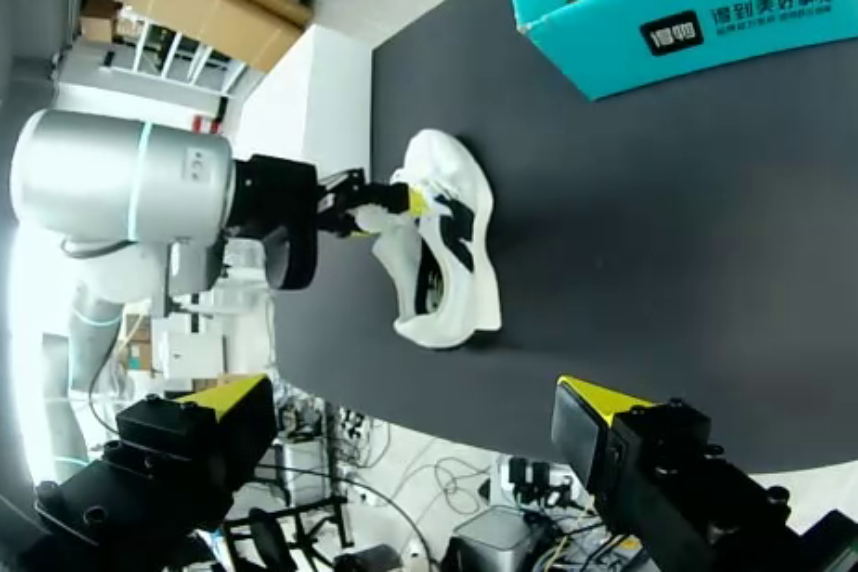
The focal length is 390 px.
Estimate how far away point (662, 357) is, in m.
0.319
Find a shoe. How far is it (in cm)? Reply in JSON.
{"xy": [428, 244], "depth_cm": 43.9}
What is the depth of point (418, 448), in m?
1.539
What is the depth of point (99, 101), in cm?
357.0
